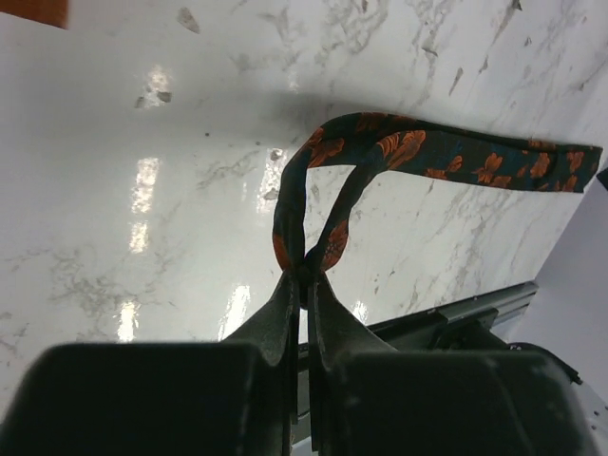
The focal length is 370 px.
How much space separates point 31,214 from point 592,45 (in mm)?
532

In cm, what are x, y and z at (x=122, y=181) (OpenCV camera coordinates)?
(-8.8, -2.2, 17.4)

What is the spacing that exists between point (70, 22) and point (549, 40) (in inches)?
15.32

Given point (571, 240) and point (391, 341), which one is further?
point (571, 240)

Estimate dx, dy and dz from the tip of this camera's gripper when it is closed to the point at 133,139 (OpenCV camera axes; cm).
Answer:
(-7.8, -6.0, 1.9)

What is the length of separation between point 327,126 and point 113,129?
0.391 feet

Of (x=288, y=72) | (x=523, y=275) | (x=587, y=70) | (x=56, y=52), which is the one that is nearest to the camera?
(x=56, y=52)

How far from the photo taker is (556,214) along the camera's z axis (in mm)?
618

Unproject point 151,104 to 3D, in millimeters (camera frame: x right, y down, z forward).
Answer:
(-71, -56, 166)

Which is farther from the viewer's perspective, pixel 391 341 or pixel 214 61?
pixel 391 341

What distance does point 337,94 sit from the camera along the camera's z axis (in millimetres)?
226

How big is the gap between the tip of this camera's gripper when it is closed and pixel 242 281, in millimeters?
113

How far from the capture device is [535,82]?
36.5 cm

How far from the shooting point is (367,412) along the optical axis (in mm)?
30

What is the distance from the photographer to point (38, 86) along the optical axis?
5.48 inches

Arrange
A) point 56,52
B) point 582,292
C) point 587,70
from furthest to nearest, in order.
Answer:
point 582,292, point 587,70, point 56,52

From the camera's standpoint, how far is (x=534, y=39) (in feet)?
1.08

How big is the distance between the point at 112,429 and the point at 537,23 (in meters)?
0.41

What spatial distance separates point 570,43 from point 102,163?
441mm

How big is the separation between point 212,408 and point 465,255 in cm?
47.5

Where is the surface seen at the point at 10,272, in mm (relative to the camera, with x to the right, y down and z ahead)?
(-132, 19, 163)

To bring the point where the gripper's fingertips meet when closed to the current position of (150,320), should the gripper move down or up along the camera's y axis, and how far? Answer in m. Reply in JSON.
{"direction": "down", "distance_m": 0.036}

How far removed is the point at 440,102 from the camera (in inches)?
11.39

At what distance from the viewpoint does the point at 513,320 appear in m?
0.78

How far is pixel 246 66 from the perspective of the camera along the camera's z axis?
184mm

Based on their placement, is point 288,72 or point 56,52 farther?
point 288,72

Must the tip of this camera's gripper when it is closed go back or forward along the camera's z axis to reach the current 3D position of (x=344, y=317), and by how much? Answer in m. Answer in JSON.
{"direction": "back", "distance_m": 0.057}
